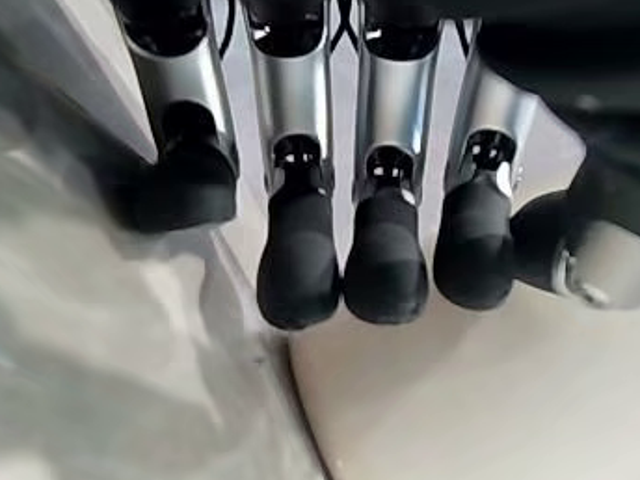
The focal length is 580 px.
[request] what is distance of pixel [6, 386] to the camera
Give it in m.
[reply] 0.064 m
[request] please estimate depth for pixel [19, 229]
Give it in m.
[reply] 0.080 m
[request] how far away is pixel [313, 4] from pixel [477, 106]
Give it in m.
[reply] 0.041 m
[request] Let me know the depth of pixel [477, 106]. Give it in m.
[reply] 0.120 m
